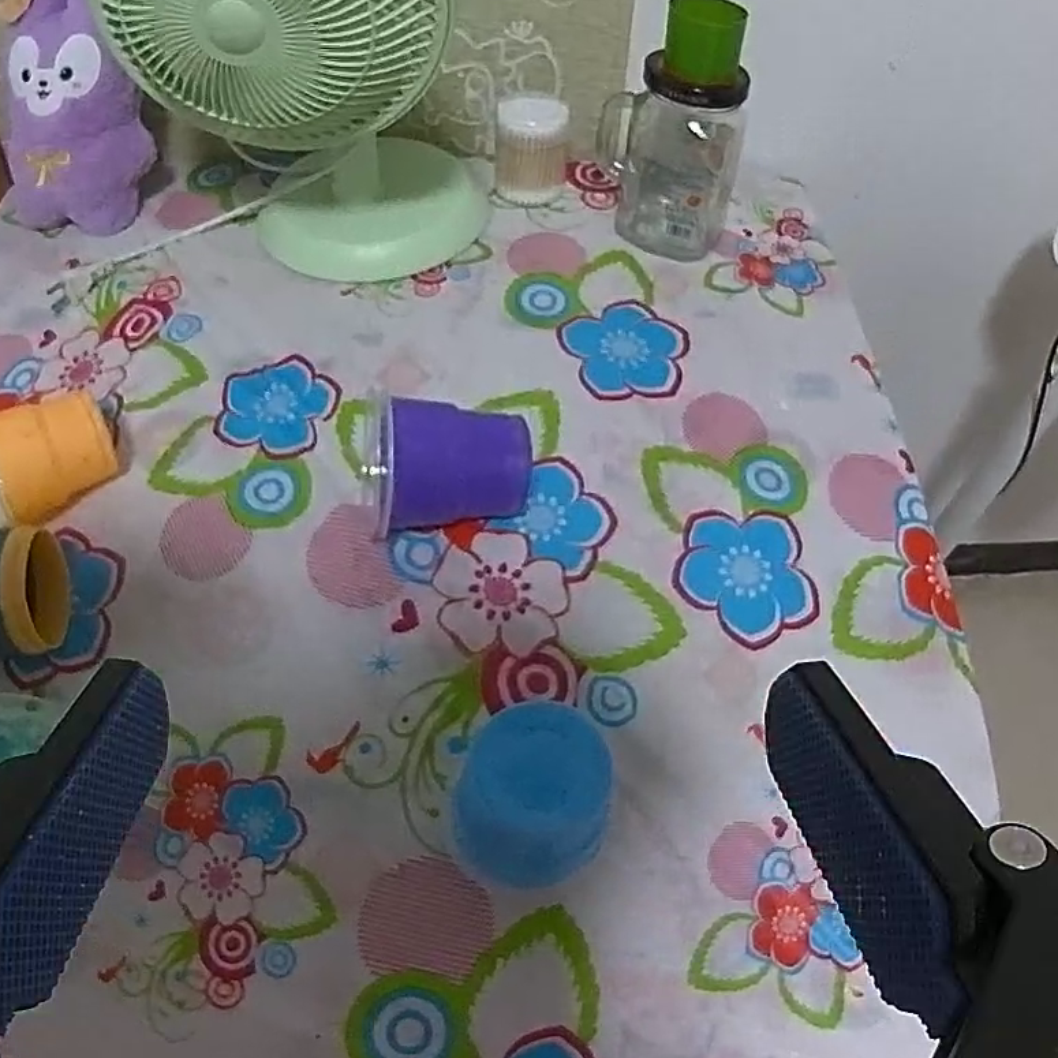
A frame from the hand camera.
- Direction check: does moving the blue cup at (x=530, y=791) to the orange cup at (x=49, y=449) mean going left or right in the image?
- left
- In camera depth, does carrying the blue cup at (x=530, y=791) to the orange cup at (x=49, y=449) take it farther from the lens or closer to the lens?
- farther
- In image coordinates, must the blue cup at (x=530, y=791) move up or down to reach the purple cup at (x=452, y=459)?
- up
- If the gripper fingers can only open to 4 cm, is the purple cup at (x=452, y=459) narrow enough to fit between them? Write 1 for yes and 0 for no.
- 0
